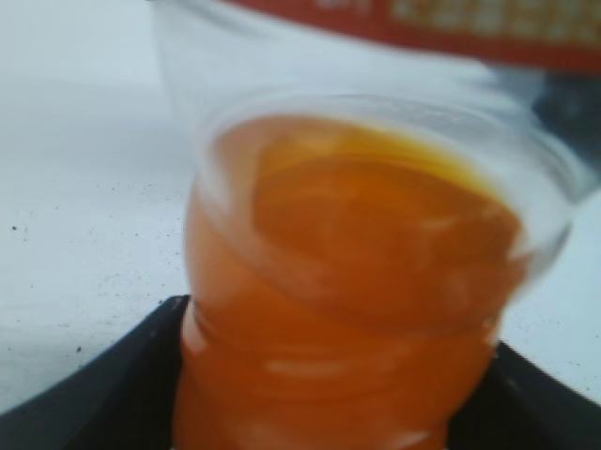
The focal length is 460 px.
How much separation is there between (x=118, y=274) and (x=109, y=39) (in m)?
0.247

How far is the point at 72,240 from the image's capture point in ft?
0.596

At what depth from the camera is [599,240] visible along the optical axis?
0.221m

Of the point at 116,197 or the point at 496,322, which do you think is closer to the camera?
the point at 496,322

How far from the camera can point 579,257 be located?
8.22 inches

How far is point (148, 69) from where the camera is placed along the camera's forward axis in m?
0.318

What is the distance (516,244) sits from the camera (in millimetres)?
212

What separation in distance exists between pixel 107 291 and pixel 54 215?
0.052m

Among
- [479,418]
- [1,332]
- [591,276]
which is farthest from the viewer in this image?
[591,276]

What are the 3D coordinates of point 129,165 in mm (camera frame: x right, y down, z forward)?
(-84, -22, 227)

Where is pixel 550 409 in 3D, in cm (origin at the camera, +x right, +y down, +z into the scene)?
(3.9, 3.1, 7.2)

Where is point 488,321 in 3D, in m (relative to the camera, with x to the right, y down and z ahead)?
(0.070, 0.041, 0.173)

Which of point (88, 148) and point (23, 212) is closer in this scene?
point (23, 212)

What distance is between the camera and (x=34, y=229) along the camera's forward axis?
18.5cm

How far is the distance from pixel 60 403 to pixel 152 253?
112 millimetres

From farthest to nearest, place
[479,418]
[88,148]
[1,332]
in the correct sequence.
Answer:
[88,148], [1,332], [479,418]

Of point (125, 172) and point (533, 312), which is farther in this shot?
point (125, 172)

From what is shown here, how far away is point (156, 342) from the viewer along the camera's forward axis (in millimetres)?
92

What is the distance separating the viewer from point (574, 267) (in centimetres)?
20.2

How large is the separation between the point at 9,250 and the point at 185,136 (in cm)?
10.9

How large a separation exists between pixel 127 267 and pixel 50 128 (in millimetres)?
119

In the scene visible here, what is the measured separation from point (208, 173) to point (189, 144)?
0.114 feet

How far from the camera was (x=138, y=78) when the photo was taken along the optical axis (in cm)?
30.8
